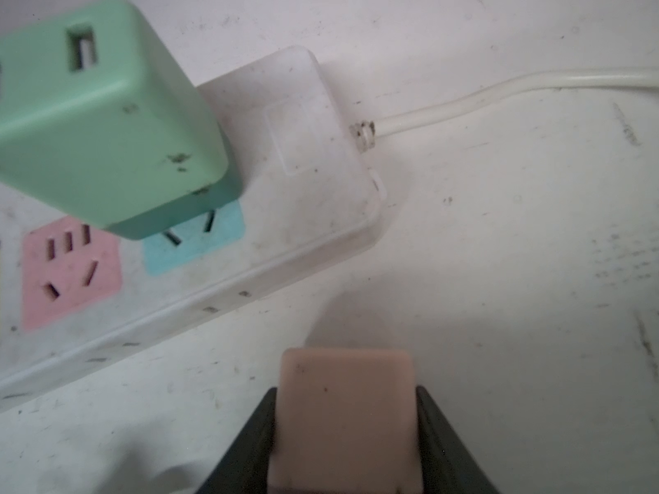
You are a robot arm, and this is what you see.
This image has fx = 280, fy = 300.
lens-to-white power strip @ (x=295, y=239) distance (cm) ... 8.9
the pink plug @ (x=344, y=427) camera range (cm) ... 7.6
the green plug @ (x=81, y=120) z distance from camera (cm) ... 5.4
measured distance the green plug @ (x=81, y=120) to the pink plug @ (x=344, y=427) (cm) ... 8.8
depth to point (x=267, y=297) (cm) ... 11.6
